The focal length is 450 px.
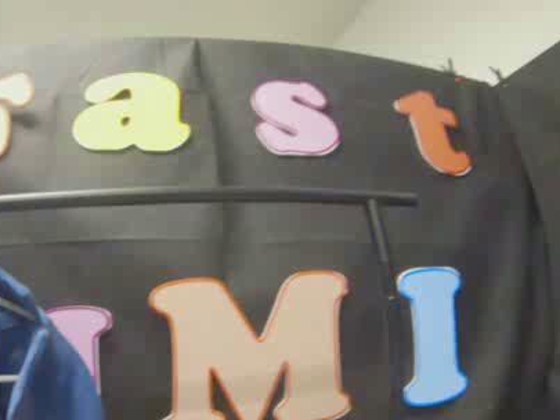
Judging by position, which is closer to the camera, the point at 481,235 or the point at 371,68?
the point at 481,235

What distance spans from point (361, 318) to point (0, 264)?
66.3cm

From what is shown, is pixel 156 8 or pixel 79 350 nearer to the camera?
pixel 79 350

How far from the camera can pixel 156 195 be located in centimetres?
39.5

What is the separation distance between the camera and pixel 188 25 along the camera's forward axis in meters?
1.99

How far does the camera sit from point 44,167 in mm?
756

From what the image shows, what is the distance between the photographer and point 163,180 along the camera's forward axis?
805 millimetres

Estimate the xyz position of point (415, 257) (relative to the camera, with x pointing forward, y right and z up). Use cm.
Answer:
(88.4, 28.4, -9.4)

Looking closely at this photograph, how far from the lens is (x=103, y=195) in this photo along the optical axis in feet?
1.23

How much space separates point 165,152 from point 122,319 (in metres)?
0.38

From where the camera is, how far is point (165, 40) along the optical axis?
3.246 ft

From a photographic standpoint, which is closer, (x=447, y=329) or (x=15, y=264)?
(x=15, y=264)

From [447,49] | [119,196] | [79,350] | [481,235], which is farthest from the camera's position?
[447,49]

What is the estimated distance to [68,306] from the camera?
651mm

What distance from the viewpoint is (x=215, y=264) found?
75.1cm

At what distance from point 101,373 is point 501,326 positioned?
0.85m

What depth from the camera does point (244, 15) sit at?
199.4 cm

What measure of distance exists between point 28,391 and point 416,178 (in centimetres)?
90.0

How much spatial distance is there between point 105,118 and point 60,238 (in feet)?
1.02

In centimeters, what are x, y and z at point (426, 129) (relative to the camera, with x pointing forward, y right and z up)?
(106.6, 38.1, 24.3)

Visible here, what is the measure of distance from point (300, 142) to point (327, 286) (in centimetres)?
34.9

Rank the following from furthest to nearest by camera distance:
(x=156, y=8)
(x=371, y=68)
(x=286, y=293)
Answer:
(x=156, y=8) > (x=371, y=68) > (x=286, y=293)

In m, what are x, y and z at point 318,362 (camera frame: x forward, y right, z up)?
(0.726, 0.078, -0.290)
